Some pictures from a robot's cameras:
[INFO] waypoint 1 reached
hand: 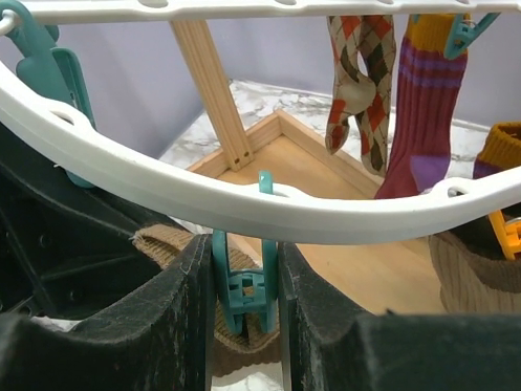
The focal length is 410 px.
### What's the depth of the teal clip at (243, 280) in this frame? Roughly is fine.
approx. 13 cm

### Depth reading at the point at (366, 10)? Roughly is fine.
approx. 21 cm

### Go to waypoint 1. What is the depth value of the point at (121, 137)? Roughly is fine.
approx. 81 cm

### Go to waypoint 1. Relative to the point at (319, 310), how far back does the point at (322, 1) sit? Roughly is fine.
approx. 11 cm

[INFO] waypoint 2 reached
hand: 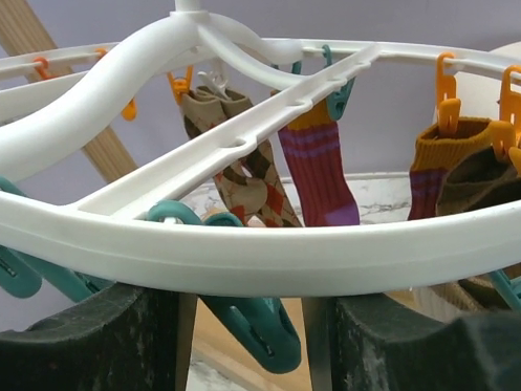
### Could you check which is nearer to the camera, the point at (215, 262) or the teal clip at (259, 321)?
the point at (215, 262)

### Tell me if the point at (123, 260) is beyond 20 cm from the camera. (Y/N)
N

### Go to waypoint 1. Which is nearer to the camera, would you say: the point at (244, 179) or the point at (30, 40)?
the point at (30, 40)

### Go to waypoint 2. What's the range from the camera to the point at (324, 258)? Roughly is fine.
approx. 9 cm

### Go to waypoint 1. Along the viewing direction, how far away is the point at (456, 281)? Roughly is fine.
approx. 26 cm

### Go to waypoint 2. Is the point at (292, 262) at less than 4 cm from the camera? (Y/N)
N

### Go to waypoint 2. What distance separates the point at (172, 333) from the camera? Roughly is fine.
approx. 10 cm

